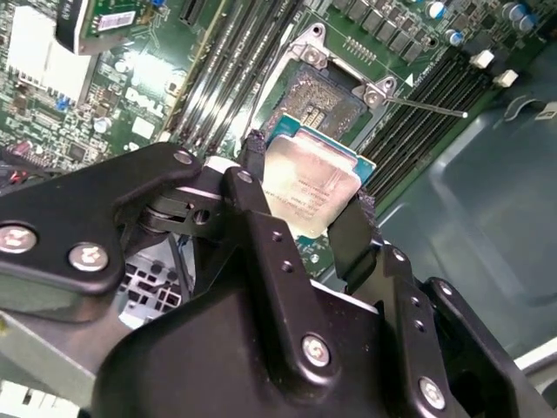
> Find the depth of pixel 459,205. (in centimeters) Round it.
21 centimeters.
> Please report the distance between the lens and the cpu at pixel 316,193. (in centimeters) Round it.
15 centimeters.
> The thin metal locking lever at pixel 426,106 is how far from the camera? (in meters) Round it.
0.22 meters.
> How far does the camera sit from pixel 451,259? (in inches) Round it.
8 inches.
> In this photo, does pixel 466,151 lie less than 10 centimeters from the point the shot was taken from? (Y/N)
N.
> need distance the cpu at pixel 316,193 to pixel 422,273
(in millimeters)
102 millimeters.
